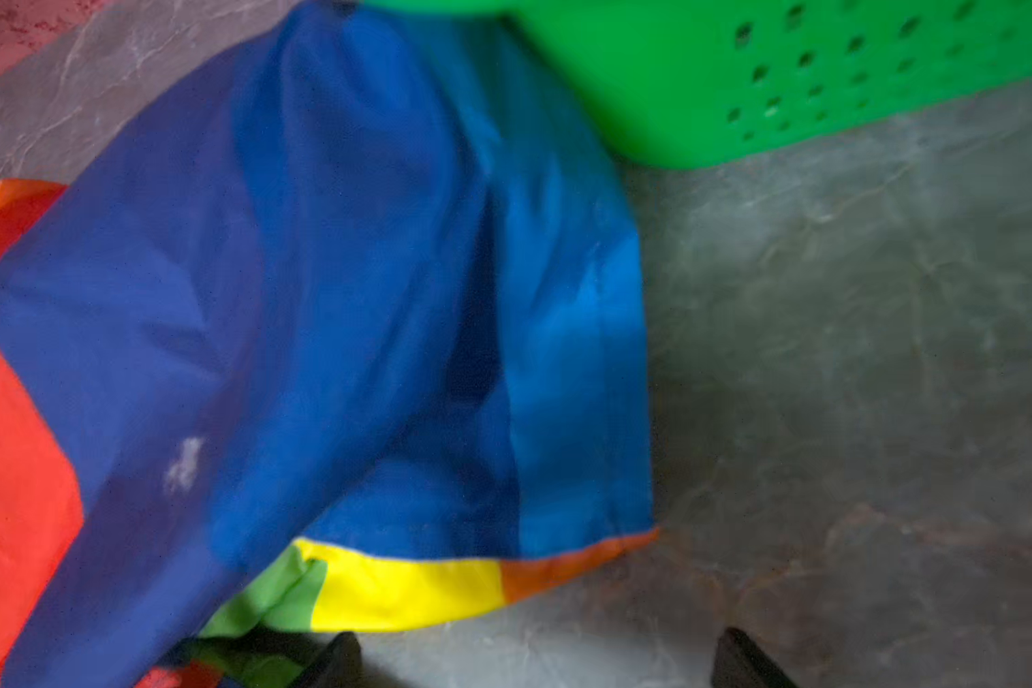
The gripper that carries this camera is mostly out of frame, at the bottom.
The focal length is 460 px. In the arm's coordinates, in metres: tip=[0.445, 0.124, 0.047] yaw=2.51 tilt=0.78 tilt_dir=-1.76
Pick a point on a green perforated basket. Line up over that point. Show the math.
Green perforated basket: at (704, 80)
Where the gripper would land: (572, 622)
Offset right in the picture ≈ 0.045 m
Offset up in the picture ≈ 0.103 m
Picture right, in the arm's axes = (cos(yaw), sin(yaw)) = (cos(2.51), sin(2.51)) = (-0.807, 0.590)
Picture up, in the arm's axes = (-sin(yaw), cos(yaw)) = (-0.590, -0.807)
Move = offset right * picture right + offset up * picture up = 0.045 * (-0.807, 0.590) + 0.103 * (-0.590, -0.807) = (-0.097, -0.057) m
Goal = tip + move = (0.445, 0.124) + (-0.097, -0.057) = (0.348, 0.067) m
Distance to move = sqrt((-0.097)^2 + (-0.057)^2) = 0.113 m
Already lined up (within 0.02 m)? 0.113 >= 0.02, so no
